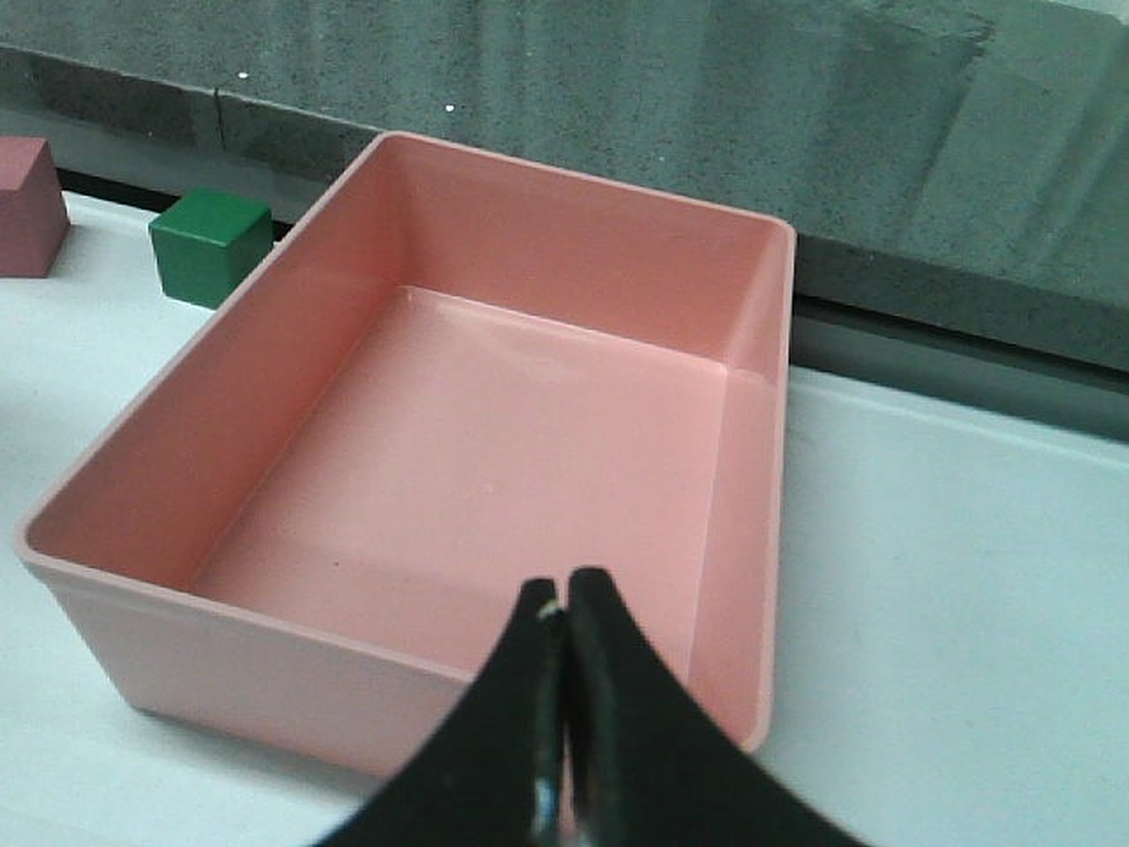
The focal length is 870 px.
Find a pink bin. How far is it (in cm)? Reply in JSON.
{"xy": [500, 371], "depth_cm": 50.8}
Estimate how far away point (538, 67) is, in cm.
62.0
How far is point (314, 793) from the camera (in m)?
0.32
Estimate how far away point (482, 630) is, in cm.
37.8
